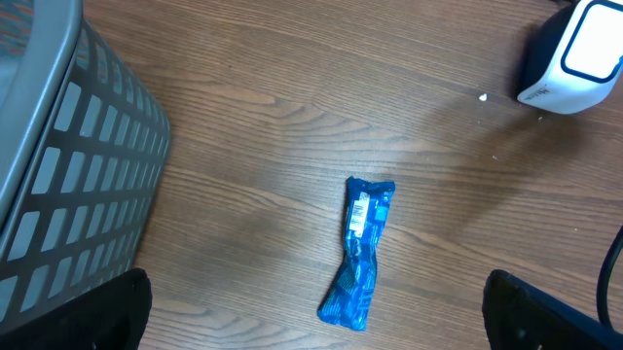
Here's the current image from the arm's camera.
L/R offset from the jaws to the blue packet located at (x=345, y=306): 4 cm to the right
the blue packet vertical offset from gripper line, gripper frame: 24 cm down
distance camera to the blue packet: 38 cm
